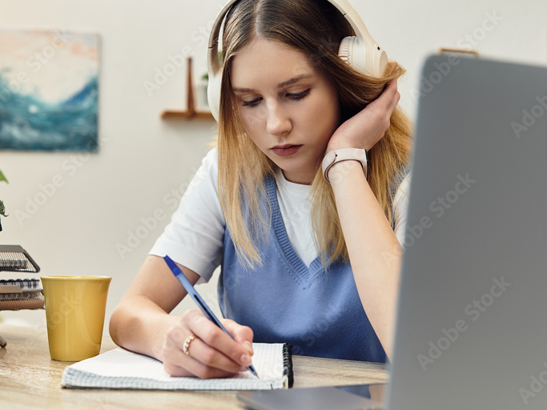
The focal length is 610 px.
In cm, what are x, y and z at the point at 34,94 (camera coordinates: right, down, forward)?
(-99, -46, 249)

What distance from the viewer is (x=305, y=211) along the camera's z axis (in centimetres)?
120

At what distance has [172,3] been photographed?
2.60m

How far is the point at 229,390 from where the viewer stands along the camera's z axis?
0.62 metres

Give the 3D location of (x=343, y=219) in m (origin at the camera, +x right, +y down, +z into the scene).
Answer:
(0.10, 0.02, 0.91)

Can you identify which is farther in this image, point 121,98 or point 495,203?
point 121,98

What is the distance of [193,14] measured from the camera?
103 inches

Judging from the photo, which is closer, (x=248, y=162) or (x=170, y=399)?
(x=170, y=399)

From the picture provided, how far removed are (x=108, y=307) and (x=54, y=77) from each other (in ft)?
3.25

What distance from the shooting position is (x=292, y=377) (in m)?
0.68

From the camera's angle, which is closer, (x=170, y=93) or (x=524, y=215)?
(x=524, y=215)

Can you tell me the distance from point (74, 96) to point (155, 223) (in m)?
0.63

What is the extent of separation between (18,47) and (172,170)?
813mm

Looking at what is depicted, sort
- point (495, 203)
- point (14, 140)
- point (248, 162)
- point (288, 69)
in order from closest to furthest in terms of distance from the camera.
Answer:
1. point (495, 203)
2. point (288, 69)
3. point (248, 162)
4. point (14, 140)

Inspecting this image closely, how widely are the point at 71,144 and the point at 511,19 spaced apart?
6.75 feet

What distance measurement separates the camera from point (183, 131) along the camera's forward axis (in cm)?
261

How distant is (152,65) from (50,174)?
2.08 feet

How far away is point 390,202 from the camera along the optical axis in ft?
3.64

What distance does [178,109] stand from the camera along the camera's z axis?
2609 mm

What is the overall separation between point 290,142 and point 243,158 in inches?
8.2

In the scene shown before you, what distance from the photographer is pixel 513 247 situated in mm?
407

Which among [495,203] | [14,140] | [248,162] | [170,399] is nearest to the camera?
[495,203]

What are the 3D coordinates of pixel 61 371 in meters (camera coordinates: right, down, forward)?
(-0.26, 0.20, 0.72)
